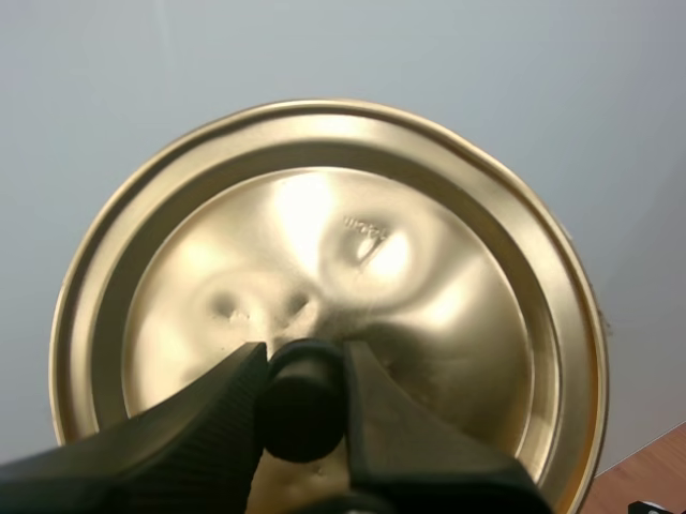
Out of the surface at (561, 29) and the surface at (251, 23), which is closer in?
the surface at (251, 23)

How far back from the lens is the surface at (534, 165) (centimeters)?
~37.7 cm

How far back from the lens is the surface at (620, 312) (centimeters)?
~47.0 cm

Between the surface at (591, 235) and the surface at (4, 317), which is further from where the shot was taken?
the surface at (591, 235)

If you stretched a string from the surface at (251, 23) straight to the surface at (4, 317), how long would it be (centimeters)?
~29.2 cm

camera to the surface at (599, 269) distance pls
[centimeters]
~44.1 cm

